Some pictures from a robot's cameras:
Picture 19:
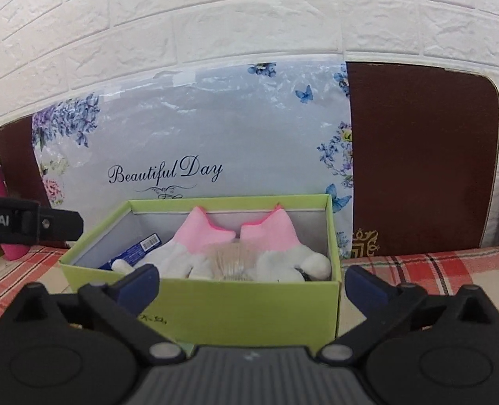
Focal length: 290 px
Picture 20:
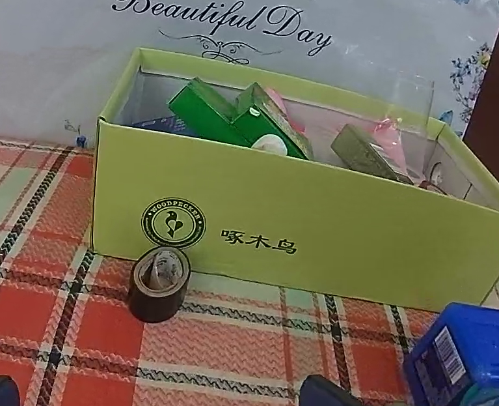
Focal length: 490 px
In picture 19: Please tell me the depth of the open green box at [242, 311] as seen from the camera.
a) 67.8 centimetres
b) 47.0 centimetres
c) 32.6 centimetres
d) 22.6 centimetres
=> d)
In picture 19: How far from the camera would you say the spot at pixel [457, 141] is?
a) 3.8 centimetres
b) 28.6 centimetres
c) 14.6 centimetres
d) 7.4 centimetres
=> b)
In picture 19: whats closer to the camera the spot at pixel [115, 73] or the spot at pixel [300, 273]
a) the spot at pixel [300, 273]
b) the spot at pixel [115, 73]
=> a)
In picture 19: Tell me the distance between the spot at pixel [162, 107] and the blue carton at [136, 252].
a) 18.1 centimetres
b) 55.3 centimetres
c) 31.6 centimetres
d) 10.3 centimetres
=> a)
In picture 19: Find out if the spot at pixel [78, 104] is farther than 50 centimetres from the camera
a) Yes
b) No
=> b)
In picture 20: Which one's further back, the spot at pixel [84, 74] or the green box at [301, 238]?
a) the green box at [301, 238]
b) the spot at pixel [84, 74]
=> b)
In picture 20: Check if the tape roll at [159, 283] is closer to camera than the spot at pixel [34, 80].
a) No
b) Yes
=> b)
